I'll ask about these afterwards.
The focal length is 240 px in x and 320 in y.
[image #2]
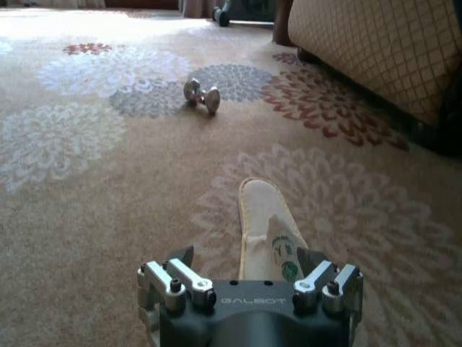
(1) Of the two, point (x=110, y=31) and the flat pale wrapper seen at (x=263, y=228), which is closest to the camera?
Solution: The flat pale wrapper seen at (x=263, y=228)
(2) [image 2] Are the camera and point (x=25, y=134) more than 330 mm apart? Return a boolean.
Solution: True
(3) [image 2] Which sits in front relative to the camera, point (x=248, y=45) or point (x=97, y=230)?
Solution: Point (x=97, y=230)
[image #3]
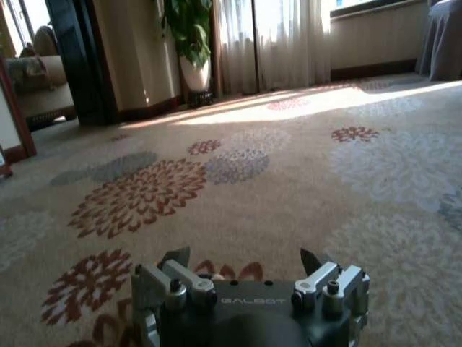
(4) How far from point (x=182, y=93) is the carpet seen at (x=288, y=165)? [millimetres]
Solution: About 2279 mm
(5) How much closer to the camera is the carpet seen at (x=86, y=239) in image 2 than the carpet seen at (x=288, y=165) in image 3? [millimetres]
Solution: 598 mm
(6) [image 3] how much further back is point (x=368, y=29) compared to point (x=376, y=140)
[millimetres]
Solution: About 1274 mm
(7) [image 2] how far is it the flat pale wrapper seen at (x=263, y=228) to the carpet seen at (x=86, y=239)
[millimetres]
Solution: About 258 mm
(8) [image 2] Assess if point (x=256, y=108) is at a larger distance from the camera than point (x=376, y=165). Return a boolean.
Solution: True
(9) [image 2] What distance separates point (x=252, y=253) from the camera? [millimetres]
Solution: About 318 mm
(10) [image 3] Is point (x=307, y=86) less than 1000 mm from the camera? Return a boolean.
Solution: False
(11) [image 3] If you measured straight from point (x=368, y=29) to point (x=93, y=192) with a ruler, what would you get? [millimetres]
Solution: About 2543 mm
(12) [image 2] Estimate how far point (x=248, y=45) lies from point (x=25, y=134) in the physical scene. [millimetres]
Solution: About 1074 mm
